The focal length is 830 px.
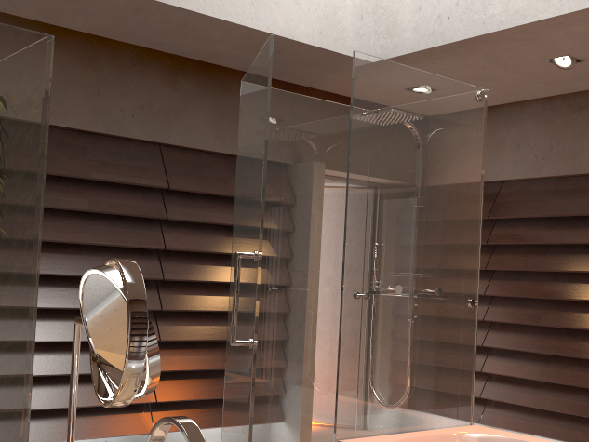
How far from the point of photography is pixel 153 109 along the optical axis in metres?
5.25

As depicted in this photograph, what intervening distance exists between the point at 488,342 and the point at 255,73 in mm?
3050

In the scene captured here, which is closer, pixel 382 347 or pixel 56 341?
pixel 382 347

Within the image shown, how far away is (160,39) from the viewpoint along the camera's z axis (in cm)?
478

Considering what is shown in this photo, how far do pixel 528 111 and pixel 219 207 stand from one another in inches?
92.3

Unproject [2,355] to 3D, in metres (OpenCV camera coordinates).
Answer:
(-0.76, 0.35, 2.20)

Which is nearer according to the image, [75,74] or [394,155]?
[394,155]

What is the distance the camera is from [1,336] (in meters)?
2.20

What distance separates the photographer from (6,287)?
2.21 meters

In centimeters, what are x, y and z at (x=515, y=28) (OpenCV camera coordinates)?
(111, -97, 412)

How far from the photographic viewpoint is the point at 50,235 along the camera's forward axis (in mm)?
4779

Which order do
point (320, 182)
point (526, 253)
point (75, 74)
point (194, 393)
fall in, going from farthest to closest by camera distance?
1. point (526, 253)
2. point (194, 393)
3. point (75, 74)
4. point (320, 182)

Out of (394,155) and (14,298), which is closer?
(14,298)

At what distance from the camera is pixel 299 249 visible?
4.54 meters

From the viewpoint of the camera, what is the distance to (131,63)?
204 inches

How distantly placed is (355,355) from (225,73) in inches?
103

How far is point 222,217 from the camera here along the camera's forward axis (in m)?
5.47

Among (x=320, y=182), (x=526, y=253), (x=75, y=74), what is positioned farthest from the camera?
(x=526, y=253)

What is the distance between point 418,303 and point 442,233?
0.37 metres

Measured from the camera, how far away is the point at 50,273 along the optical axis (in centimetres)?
476

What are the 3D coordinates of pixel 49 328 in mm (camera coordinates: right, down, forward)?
(-1385, 616, 4781)

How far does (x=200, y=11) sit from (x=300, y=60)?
0.91 metres

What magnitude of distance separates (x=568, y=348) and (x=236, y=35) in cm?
296
